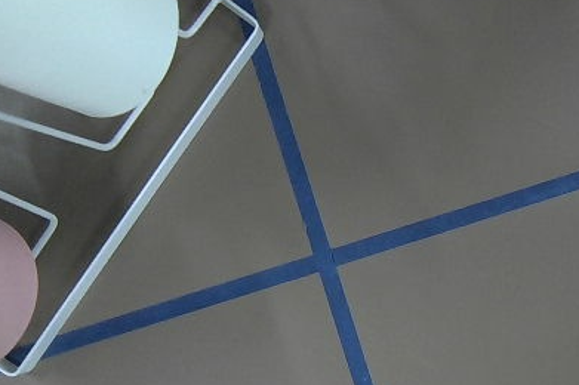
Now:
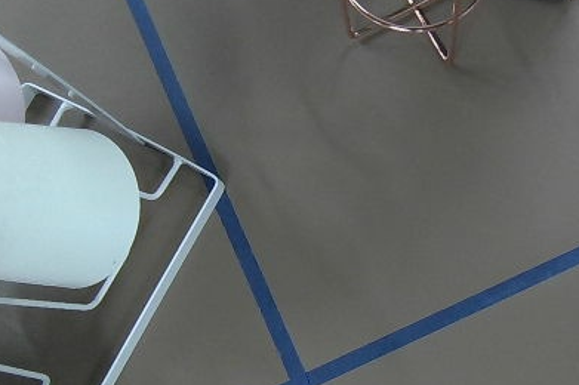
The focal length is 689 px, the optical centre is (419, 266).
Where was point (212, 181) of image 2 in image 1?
[250, 27]
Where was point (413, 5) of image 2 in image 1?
out of view
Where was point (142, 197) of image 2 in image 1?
[177, 32]
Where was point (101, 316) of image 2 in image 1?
[117, 161]
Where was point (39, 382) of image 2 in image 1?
[46, 221]
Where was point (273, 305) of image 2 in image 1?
[303, 173]
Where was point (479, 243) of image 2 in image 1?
[532, 135]
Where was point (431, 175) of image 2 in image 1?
[490, 53]
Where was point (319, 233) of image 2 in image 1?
[361, 101]
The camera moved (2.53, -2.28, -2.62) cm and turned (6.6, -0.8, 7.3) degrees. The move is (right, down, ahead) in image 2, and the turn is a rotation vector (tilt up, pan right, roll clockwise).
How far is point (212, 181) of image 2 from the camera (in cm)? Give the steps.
Same point in image 1: (250, 27)
Lens distortion: small
Corrected for the turn = (250, 27) rotated by (-6.6, 0.8, -7.3) degrees = (242, 135)
Parallax in y = 135 - 181 = -46 px
Pixels from centre = 135 - 266 = -131 px
Depth = (focal length * move down - pixels from centre * move ahead) / parallax = (689 * (-2.28) - (-131) * (-2.62)) / (-46) = (-1570.92 - 343.22) / (-46) = -1914.14 / (-46) = 41.6 cm
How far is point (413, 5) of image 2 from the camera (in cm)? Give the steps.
Same point in image 1: out of view, so can't triangulate
Depth by eye ≈ 43.2 cm
